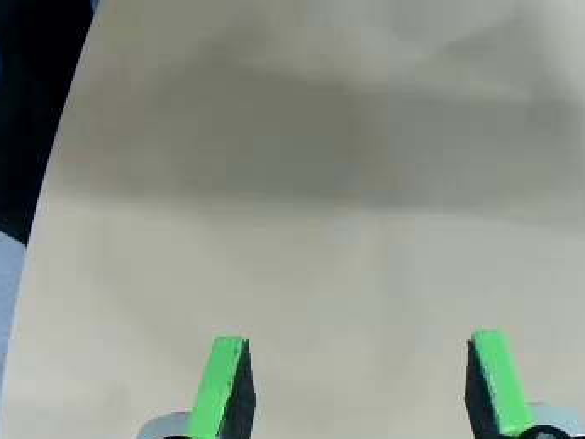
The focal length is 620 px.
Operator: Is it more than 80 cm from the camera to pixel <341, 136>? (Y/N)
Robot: N
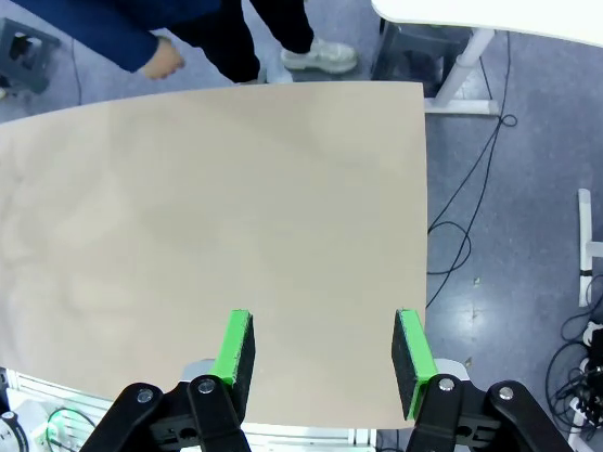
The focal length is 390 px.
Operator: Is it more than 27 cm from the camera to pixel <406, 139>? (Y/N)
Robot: Y
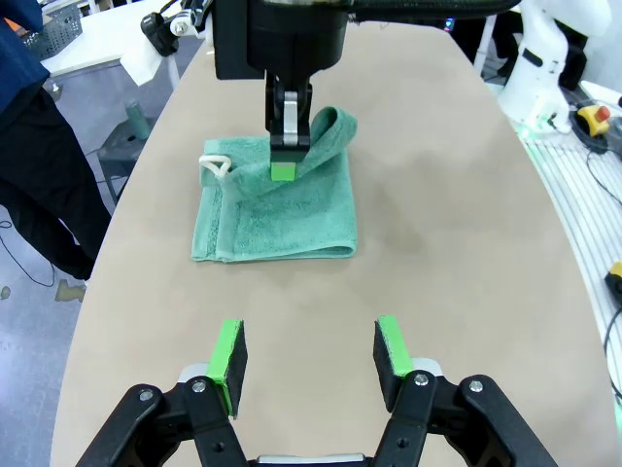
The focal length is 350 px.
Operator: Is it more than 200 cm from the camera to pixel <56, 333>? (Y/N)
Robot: N
